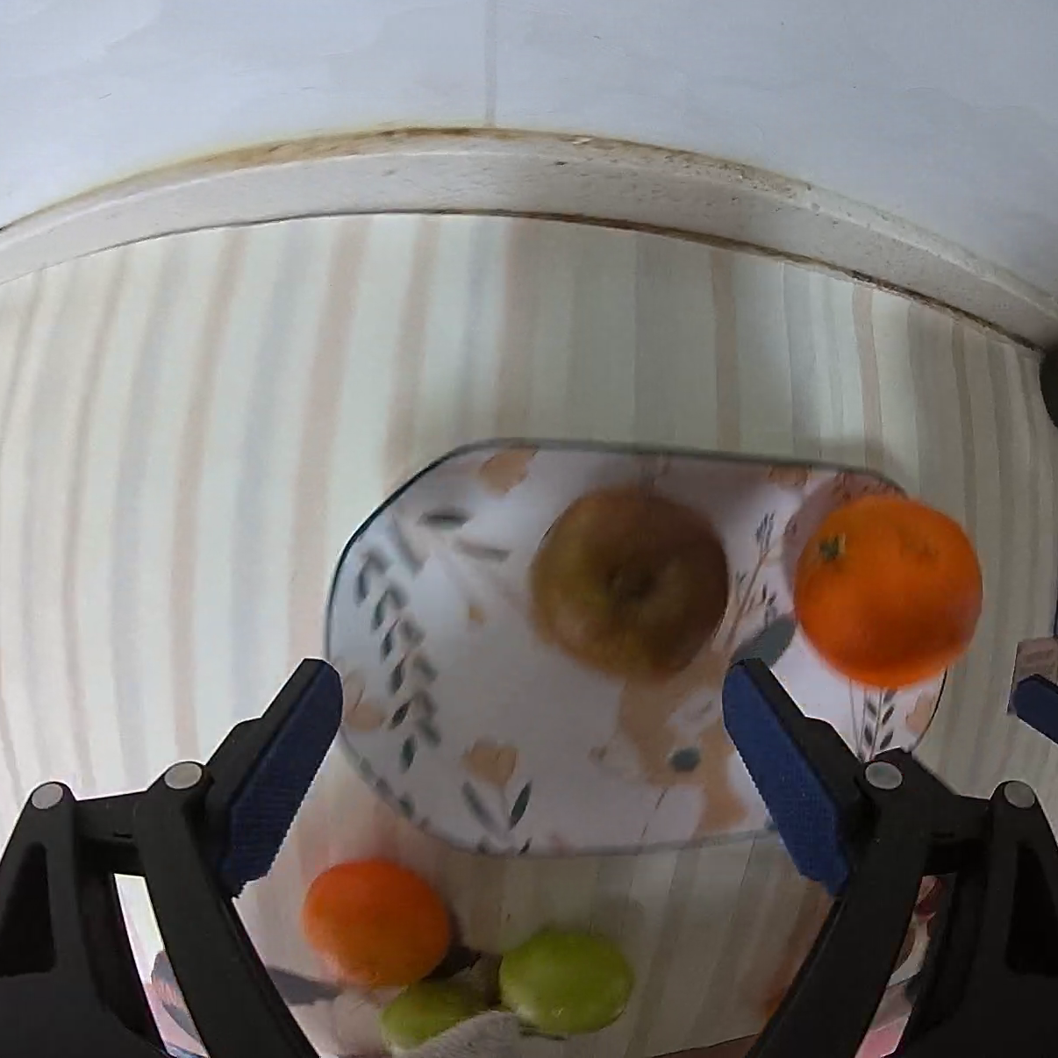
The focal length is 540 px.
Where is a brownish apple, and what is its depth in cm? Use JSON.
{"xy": [629, 589], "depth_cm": 15.0}
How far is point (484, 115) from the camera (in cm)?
16.8
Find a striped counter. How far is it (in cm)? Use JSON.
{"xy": [175, 462], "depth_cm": 20.4}
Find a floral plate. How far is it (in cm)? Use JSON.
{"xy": [439, 761], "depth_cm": 19.1}
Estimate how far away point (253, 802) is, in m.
0.07
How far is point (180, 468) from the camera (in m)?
0.20
